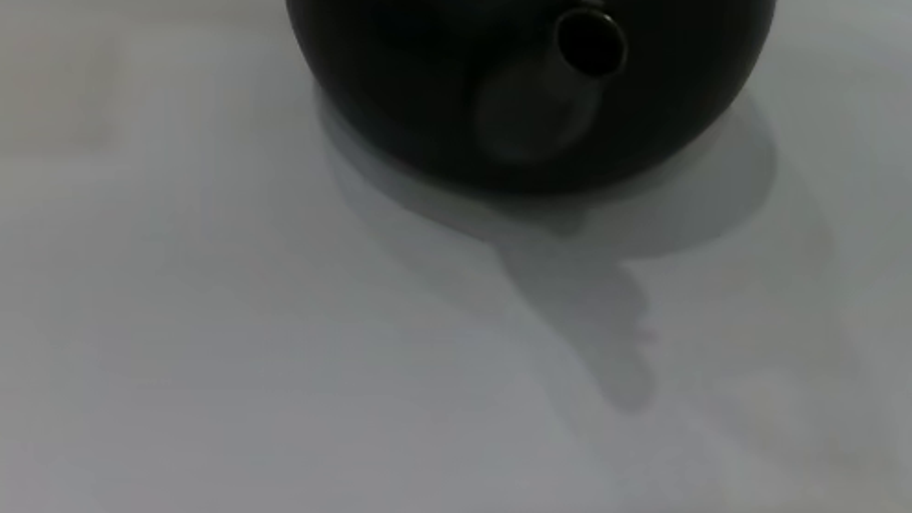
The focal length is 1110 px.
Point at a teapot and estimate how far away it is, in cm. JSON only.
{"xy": [528, 23], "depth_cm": 23.5}
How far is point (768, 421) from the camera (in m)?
0.253
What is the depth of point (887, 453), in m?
0.251
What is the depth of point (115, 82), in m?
0.312
